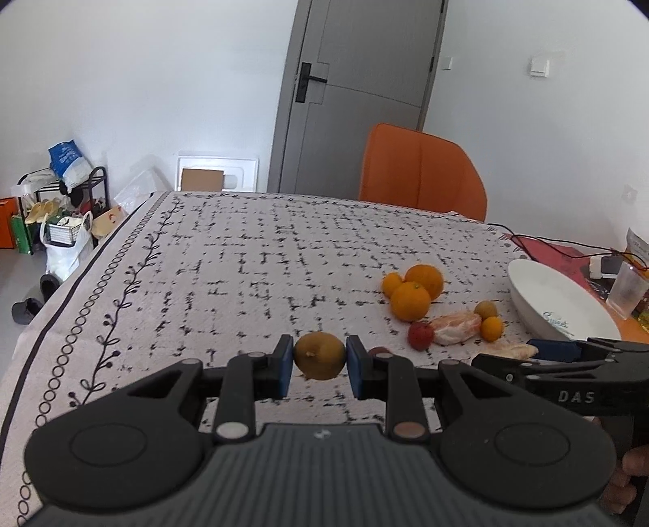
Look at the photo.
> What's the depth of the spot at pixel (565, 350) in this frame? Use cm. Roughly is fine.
19 centimeters.
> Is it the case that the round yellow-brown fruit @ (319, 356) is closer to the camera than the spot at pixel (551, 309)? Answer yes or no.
Yes
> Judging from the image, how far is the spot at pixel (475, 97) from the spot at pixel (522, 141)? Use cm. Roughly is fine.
Straight line: 41 centimeters.
